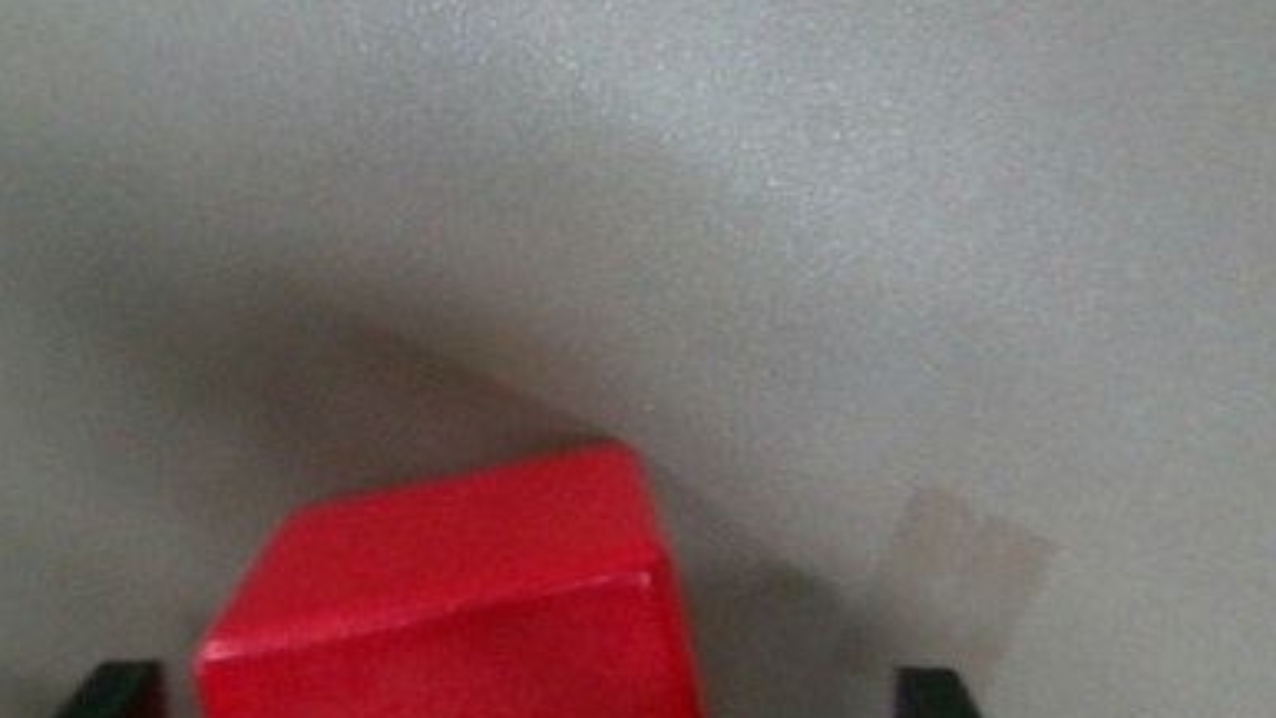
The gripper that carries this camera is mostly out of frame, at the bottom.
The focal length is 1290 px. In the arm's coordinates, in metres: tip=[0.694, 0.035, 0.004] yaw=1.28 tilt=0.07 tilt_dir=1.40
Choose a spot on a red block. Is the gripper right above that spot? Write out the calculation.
Red block: at (444, 673)
Where the gripper would land: (531, 700)
Gap right in the picture: about -0.007 m
Gap up in the picture: about 0.021 m
Picture right, in the arm's axes = (cos(yaw), sin(yaw)) = (cos(1.28), sin(1.28)) = (0.287, 0.958)
Picture up, in the arm's axes = (-sin(yaw), cos(yaw)) = (-0.958, 0.287)
Move = gap right * picture right + gap up * picture up = -0.007 * (0.287, 0.958) + 0.021 * (-0.958, 0.287) = (-0.022, -0.001) m
New position = tip + move = (0.694, 0.035) + (-0.022, -0.001) = (0.672, 0.034) m
Length of the move = sqrt((-0.022)^2 + (-0.001)^2) = 0.022 m
Lined up (within 0.02 m)? 0.022 >= 0.02, so no
